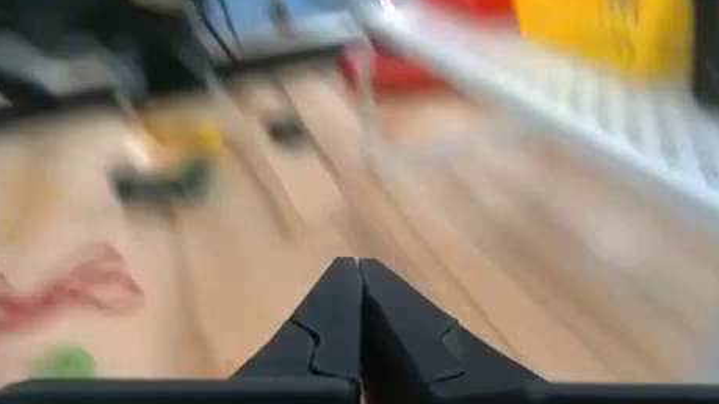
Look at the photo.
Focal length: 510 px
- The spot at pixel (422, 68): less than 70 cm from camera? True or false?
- True.
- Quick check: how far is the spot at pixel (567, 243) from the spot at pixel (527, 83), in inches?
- 6.1 in.
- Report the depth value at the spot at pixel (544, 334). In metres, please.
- 0.304 m.
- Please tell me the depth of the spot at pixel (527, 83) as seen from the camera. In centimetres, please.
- 26.0 cm.
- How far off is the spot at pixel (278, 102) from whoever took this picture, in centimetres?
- 58.7 cm.
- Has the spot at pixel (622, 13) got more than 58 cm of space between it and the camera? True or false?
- False.
